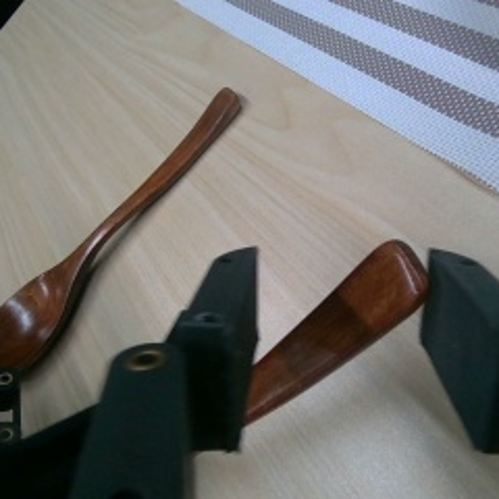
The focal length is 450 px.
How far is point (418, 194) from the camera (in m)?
0.16
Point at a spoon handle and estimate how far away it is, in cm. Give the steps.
Position in the image: (225, 107)
Endpoints: (79, 267), (236, 95)
Apparent span = √((236 − 79)² + (267 − 95)²) = 233 px
Real span ≈ 11.0 cm
Depth = focal length × real span / apparent span = 450 × 11.0 / 233 = 21.2 cm
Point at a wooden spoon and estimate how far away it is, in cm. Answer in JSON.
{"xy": [17, 335], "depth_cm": 21.3}
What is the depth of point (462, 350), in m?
0.08
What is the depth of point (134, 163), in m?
0.24
